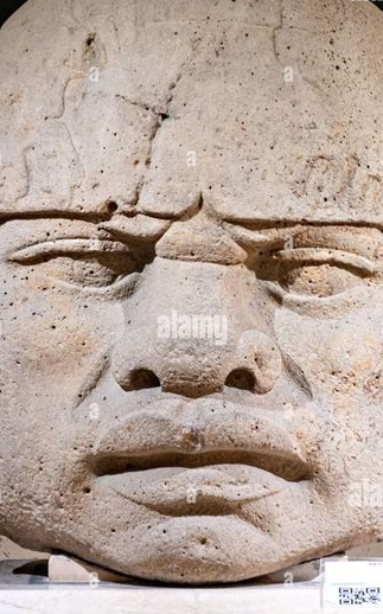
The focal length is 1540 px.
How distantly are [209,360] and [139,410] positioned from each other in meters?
0.20

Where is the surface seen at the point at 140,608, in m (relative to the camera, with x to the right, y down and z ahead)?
(-0.12, 0.71, 3.57)

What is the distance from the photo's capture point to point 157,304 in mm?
3649

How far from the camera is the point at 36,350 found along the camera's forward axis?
3.77 m

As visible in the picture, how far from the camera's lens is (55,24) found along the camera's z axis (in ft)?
12.8

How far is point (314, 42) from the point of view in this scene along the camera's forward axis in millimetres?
3830

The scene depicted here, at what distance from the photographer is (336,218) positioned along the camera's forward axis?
3738 mm

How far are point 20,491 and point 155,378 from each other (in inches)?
18.5

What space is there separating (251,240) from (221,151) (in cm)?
23

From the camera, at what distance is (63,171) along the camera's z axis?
375cm

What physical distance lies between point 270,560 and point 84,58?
4.32 ft

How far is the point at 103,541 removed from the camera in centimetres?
372

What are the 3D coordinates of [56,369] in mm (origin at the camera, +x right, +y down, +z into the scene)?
(-331, 153, 3761)

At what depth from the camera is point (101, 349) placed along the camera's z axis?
374 centimetres

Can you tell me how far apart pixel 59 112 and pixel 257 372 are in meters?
0.82

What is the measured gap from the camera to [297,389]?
3.72m

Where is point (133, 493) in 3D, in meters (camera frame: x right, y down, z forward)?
(-0.14, 0.45, 3.65)

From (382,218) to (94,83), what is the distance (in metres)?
0.79
